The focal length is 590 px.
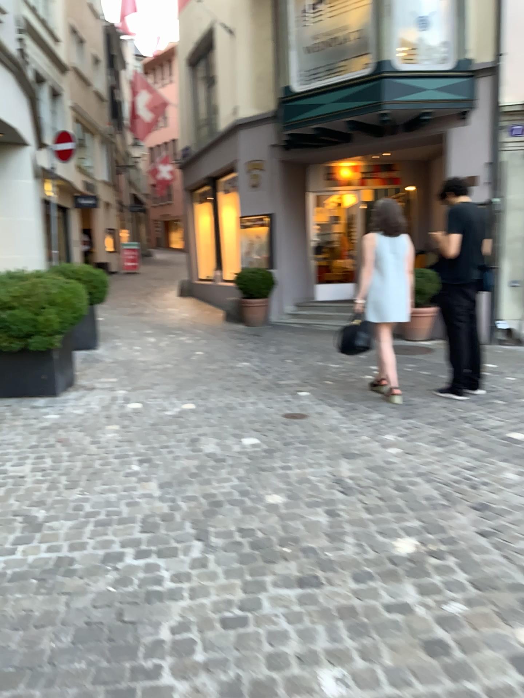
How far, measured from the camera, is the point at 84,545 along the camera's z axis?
8.52 ft

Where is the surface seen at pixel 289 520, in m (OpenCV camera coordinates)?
(0.14, 0.87, 2.82)

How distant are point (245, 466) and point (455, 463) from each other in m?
1.28

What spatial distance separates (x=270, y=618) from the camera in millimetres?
2055

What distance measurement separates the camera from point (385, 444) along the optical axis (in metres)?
3.93

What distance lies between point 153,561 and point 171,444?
4.95ft

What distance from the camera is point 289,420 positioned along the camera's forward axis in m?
4.52

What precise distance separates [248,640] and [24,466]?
2.12 m

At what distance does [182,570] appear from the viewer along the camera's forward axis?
2.38m

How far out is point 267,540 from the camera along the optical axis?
2.63 metres

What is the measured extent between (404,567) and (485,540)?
0.47 metres

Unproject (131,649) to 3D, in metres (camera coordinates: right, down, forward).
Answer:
(-0.42, 1.00, 1.90)

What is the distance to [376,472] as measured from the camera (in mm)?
3441

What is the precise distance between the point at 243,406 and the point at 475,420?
1841mm

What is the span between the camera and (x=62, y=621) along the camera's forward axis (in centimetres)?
206

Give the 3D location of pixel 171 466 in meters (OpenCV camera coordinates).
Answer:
(-0.54, 0.76, 3.54)

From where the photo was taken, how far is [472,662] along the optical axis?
183 cm
